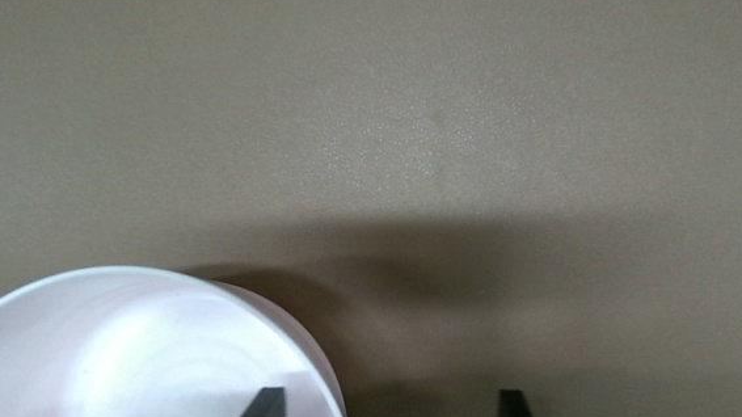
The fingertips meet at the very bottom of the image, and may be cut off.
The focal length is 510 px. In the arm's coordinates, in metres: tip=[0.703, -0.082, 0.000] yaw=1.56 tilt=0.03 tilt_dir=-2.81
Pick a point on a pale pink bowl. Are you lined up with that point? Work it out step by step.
Pale pink bowl: at (146, 377)
Where the gripper would land: (393, 398)
Gap right in the picture ≈ -0.084 m
Gap up in the picture ≈ 0.009 m
Picture right, in the arm's axes = (cos(yaw), sin(yaw)) = (cos(1.56), sin(1.56)) = (0.011, 1.000)
Picture up, in the arm's axes = (-sin(yaw), cos(yaw)) = (-1.000, 0.011)
Move = gap right × picture right + gap up × picture up = -0.084 × (0.011, 1.000) + 0.009 × (-1.000, 0.011) = (-0.010, -0.084) m
Target = tip + move = (0.703, -0.082) + (-0.010, -0.084) = (0.693, -0.166) m
Distance to move = √((-0.010)² + (-0.084)²) = 0.085 m
Lined up (within 0.02 m)? 0.085 ≥ 0.02, so no
